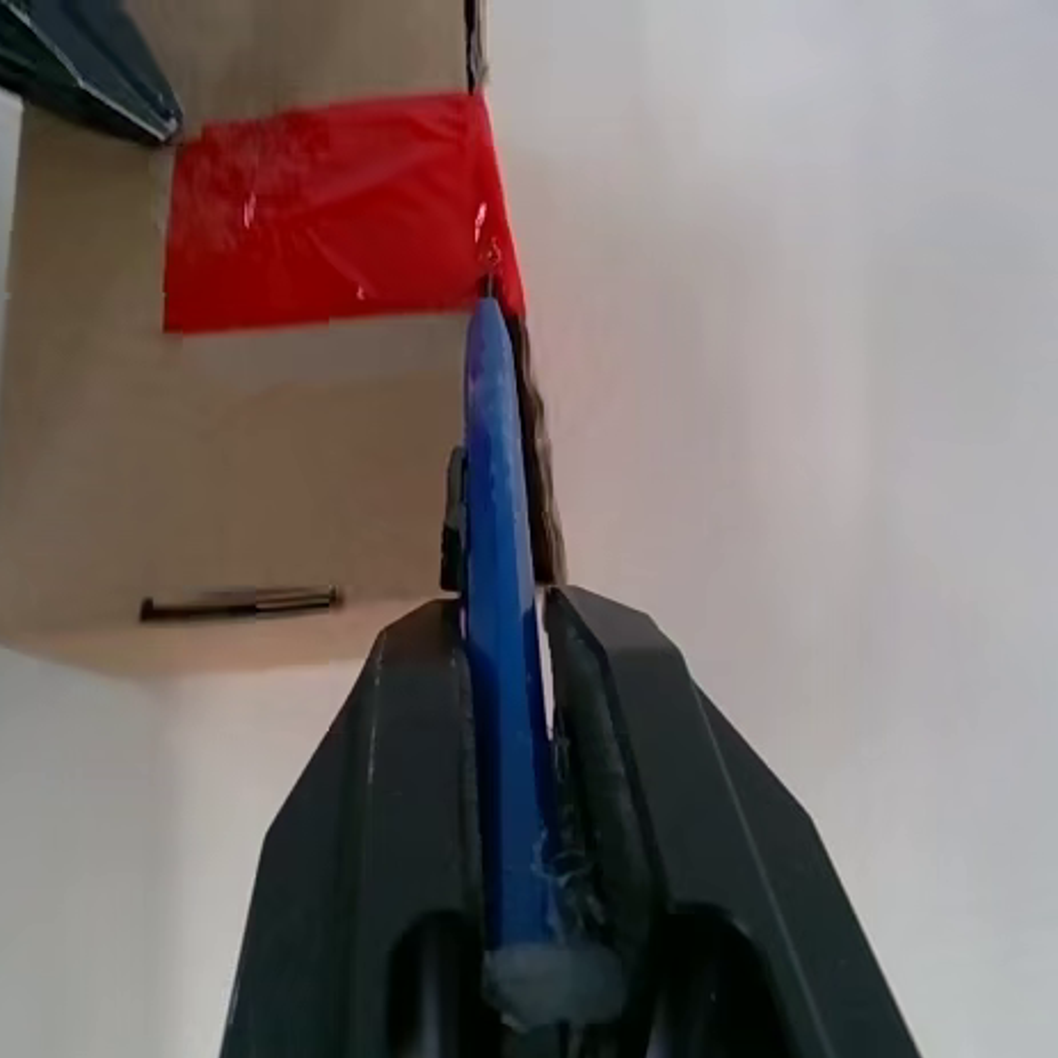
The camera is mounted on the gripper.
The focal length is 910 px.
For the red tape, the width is 2.3 inches.
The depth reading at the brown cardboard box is 5.6 inches.
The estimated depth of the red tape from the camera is 6.1 inches.
